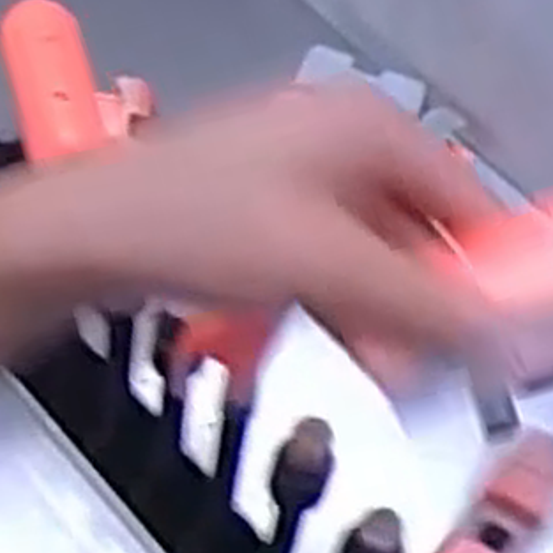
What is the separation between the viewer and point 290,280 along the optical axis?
385mm

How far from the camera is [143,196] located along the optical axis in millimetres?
387

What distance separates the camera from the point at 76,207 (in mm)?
390

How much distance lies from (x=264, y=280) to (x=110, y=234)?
0.044 m

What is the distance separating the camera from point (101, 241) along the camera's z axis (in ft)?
1.261

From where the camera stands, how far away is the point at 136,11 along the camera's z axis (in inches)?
37.93

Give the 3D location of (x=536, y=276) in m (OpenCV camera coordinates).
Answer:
(0.072, 0.000, 0.400)

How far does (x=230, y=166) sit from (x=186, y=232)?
22 mm

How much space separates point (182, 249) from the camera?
0.380 metres

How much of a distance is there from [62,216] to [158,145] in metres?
0.035

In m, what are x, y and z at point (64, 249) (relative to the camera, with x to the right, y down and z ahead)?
(-0.058, -0.007, 0.385)

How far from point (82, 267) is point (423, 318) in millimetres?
95

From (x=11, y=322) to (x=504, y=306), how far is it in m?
0.137

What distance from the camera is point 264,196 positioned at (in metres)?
0.381

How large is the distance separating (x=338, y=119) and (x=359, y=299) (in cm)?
5.0

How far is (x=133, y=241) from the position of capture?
383mm

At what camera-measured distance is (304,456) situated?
543 millimetres

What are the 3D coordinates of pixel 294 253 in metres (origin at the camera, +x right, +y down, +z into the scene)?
(0.005, -0.006, 0.382)
